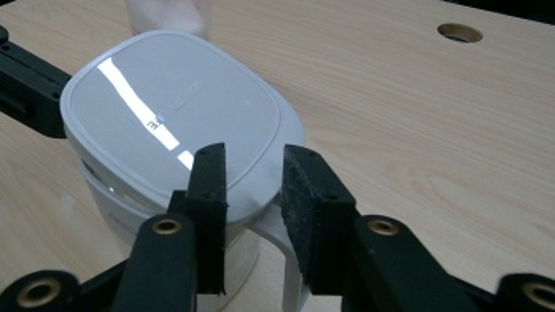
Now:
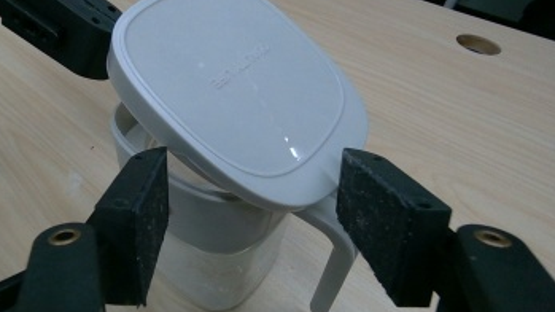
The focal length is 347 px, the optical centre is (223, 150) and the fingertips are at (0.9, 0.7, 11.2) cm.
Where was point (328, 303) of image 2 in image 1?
[296, 304]
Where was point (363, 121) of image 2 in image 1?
[299, 133]
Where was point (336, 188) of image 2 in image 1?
[277, 194]
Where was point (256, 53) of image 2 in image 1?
[192, 91]
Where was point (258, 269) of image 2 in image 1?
[232, 277]
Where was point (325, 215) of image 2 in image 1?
[271, 227]
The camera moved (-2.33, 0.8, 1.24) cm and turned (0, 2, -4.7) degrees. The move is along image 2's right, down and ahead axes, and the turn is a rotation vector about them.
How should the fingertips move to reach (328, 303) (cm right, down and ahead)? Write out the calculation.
Same point in image 1: (296, 304)
Lens distortion: small
With the camera's turn undone = (296, 304) rotated by (0, -2, 4.7) degrees = (271, 308)
Disparity in x = 271 − 328 = -57 px
Pixels from centre = 271 − 223 = 48 px
Depth = (focal length × move right − pixels from centre × move ahead) / disparity = (347 × (-2.33) − 48 × 1.24) / (-57) = (-808.51 − 59.52) / (-57) = -868.03 / (-57) = 15.2 cm
Right of the camera = (x − centre x) × depth / focal length = (328 − 223) × 15.2 / 347 = 4.6 cm
Down from the camera = (y − centre y) × depth / focal length = (303 − 150) × 15.2 / 347 = 6.7 cm
Offset = (right, down, depth) − fingertips = (4.6, 6.7, 15.2) − (0.9, 0.7, 11.2) = (3.7, 6.0, 4.0) cm
If I closed now, would that point be between the fingertips? no
